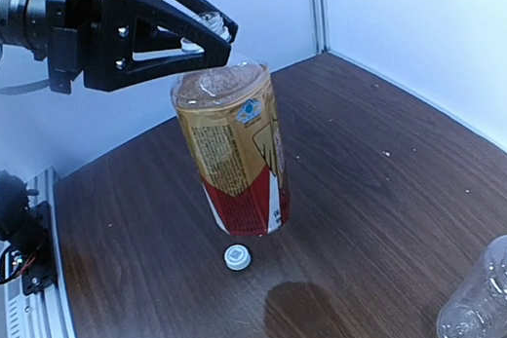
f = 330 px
Not the length, the width: how wide is the loose cap? (Unit: centimetres) -> 3.0
Is the amber bottle's width under 3.9 cm? -> Nope.
The table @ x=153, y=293 is how far from the camera? (Unit: centimetres) -> 39.3
Kindly provide the distance between the loose cap @ x=238, y=255 and the table. (Unit: centimetres) -> 12.2
Seen from the camera, which is farther off, the loose cap or the amber bottle? -> loose cap
